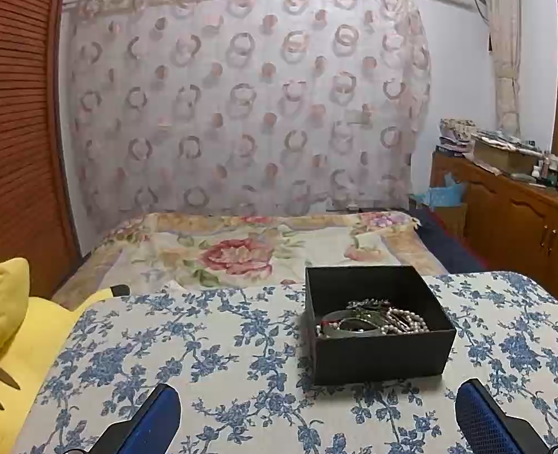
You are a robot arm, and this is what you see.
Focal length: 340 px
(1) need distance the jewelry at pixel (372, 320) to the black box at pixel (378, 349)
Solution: 0.08 m
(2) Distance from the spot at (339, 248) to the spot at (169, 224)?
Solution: 0.70 m
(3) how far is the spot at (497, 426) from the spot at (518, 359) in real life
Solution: 0.32 m
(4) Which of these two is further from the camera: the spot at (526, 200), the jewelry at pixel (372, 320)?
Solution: the spot at (526, 200)
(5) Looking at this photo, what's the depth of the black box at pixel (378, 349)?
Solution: 0.27 m
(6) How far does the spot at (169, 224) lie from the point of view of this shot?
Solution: 1.40 m
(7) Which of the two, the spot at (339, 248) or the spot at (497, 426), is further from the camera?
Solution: the spot at (339, 248)
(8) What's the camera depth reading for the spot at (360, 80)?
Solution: 2.01 m
